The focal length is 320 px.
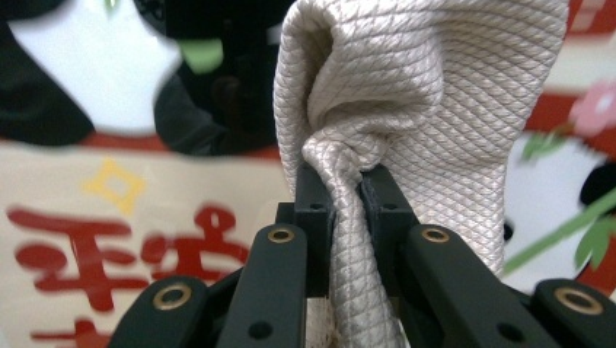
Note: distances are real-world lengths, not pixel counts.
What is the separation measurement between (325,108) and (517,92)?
0.054 m

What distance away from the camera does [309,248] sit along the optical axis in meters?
0.078

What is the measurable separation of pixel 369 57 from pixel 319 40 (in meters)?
0.014

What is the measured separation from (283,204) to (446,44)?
63 millimetres

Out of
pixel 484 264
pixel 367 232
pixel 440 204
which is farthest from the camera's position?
pixel 440 204

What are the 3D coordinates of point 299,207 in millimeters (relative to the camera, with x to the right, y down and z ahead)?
(-2, 8, 78)

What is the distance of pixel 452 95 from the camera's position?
0.093 metres

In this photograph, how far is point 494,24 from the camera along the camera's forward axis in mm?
79

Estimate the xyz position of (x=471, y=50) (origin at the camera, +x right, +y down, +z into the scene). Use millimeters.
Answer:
(44, -34, 85)

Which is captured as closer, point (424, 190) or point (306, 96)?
point (306, 96)

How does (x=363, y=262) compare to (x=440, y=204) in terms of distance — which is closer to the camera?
(x=363, y=262)

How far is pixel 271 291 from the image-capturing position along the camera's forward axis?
55mm

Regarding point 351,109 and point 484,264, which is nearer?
point 484,264

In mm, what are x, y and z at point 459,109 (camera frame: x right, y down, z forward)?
(45, -19, 93)

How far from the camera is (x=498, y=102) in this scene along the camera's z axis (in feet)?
0.295

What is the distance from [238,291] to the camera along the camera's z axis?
0.055m

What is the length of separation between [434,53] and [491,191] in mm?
50

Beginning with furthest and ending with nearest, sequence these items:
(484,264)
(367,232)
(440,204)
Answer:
(440,204) → (367,232) → (484,264)

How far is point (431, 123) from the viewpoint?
9.7 cm

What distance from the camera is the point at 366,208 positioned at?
0.086 metres

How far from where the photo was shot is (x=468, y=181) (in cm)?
10.4

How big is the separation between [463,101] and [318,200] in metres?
0.053
